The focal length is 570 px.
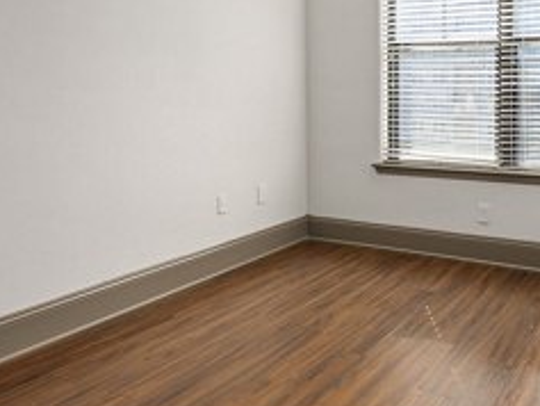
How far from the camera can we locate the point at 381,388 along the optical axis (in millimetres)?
2397

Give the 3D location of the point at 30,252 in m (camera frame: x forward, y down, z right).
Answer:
(2.95, 0.20, -1.07)

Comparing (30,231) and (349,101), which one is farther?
(349,101)

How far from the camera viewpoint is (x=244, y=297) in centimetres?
355

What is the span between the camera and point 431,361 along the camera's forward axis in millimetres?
2589

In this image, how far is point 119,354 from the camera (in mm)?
2932

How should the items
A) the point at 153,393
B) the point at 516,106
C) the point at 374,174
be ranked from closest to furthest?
the point at 153,393, the point at 516,106, the point at 374,174

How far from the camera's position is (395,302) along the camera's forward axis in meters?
3.32

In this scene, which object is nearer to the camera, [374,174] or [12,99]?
[12,99]

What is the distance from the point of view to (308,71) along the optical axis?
459cm

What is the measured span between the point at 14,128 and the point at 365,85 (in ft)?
8.10

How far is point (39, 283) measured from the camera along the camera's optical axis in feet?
9.87

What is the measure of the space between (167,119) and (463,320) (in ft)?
6.66

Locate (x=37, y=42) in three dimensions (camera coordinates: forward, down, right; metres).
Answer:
(2.83, -0.77, -1.06)

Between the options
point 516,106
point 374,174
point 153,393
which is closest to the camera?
point 153,393

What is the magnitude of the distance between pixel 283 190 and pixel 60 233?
1.83 m

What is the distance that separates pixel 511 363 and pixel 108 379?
1.74 metres

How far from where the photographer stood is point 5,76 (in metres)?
2.74

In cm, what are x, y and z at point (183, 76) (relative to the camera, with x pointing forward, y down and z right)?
(357, -79, -50)

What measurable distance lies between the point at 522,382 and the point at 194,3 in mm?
2774

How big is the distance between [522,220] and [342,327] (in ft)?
5.16

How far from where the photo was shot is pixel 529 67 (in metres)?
3.53

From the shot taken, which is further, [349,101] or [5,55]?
[349,101]
